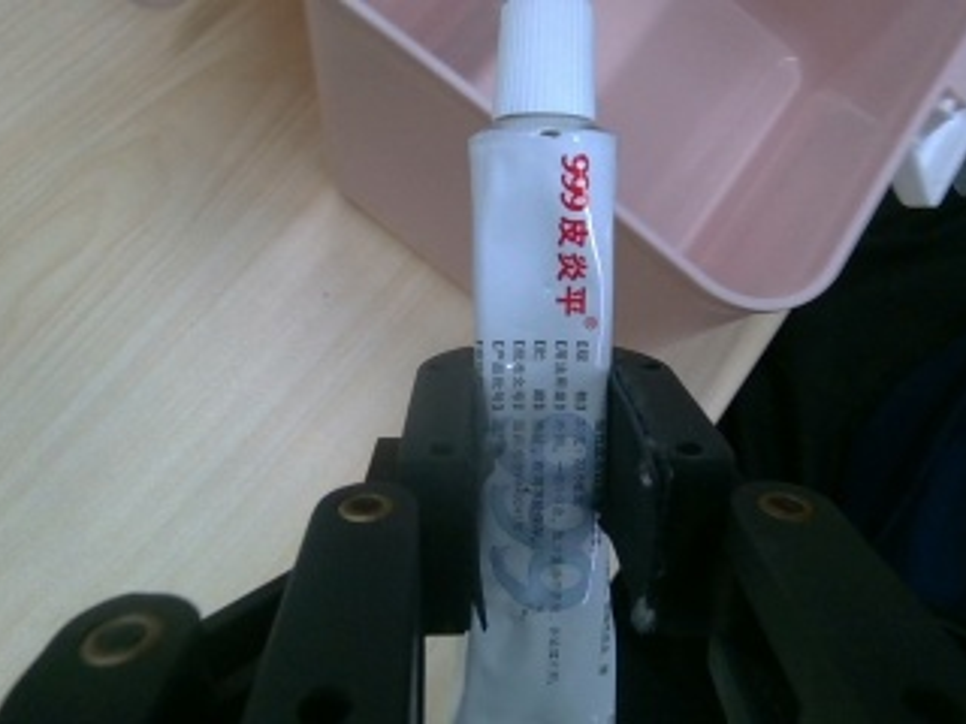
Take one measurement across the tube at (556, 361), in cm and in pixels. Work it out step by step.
Real size ≈ 1.8 cm
Edges: (478, 361), (608, 361)
Size in the image = 608 − 478 = 130 px
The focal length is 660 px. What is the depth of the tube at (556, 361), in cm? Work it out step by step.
Distance = focal length × real size / size in the image = 660 × 1.8 / 130 = 9.1 cm
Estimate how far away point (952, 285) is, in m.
0.370
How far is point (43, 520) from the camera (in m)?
0.227
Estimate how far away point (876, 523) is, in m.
0.337
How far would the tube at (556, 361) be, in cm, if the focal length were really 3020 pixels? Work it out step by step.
Distance = focal length × real size / size in the image = 3020 × 1.8 / 130 = 41.8 cm
